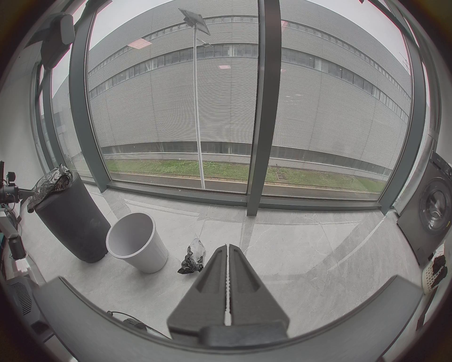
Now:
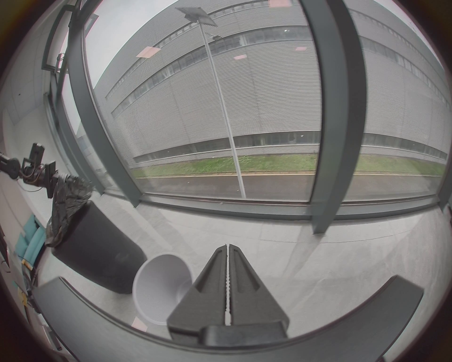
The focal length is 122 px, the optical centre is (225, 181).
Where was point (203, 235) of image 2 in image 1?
[162, 214]
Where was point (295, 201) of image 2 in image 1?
[237, 192]
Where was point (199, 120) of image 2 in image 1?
[171, 124]
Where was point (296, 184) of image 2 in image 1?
[236, 179]
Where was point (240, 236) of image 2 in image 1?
[190, 216]
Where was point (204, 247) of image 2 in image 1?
[162, 222]
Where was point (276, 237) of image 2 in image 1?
[218, 217]
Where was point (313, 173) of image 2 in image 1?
[247, 171]
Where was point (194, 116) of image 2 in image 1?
[168, 120]
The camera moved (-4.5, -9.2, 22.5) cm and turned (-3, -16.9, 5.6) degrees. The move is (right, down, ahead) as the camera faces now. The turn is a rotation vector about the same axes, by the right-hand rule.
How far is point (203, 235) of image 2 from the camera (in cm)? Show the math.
Same point in image 1: (162, 214)
Lens distortion: too large to triangulate
Estimated depth ≈ 65.2 cm
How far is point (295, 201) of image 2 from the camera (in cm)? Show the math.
Same point in image 1: (237, 192)
Lens distortion: too large to triangulate
Estimated depth ≈ 60.8 cm
